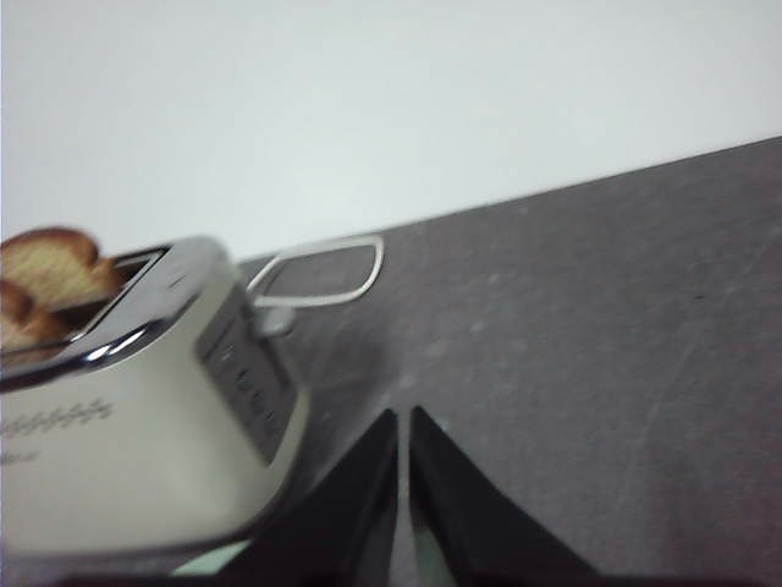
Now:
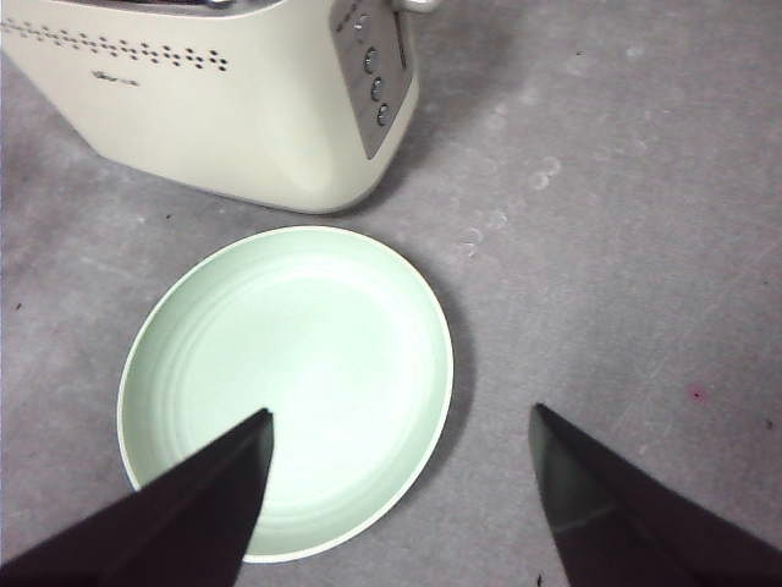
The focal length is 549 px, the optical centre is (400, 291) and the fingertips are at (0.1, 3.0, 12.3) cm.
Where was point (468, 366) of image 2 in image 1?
out of view
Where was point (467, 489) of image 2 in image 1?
out of view
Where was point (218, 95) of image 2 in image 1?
[106, 443]
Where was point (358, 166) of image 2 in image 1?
[257, 474]
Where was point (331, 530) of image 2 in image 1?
out of view
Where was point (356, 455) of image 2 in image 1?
out of view
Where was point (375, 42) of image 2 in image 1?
[246, 367]
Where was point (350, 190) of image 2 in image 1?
[254, 499]
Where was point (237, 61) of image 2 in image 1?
[117, 405]
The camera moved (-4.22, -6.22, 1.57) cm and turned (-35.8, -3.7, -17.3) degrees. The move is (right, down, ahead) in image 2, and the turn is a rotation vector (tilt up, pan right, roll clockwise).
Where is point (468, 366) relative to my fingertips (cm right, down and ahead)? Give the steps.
Match in image 1: out of view, so can't triangulate
Depth by eye ≈ 33.5 cm
Right of the camera = (x - centre x) · depth / focal length = (468 - 400) · 33.5 / 549 = 4.1 cm
Down from the camera = (y - centre y) · depth / focal length = (366 - 291) · 33.5 / 549 = 4.6 cm
From the fingertips = (right, down, depth) - fingertips = (4.1, 4.6, 33.5) - (0.1, 3.0, 12.3) = (4.0, 1.6, 21.2) cm
Between the fingers? no
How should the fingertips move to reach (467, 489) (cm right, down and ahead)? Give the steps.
Match in image 1: out of view, so can't triangulate
Depth by eye ≈ 30.4 cm
Right of the camera = (x - centre x) · depth / focal length = (467 - 400) · 30.4 / 549 = 3.7 cm
Down from the camera = (y - centre y) · depth / focal length = (489 - 291) · 30.4 / 549 = 11.0 cm
From the fingertips = (right, down, depth) - fingertips = (3.7, 11.0, 30.4) - (0.1, 3.0, 12.3) = (3.6, 8.0, 18.1) cm
Between the fingers? no
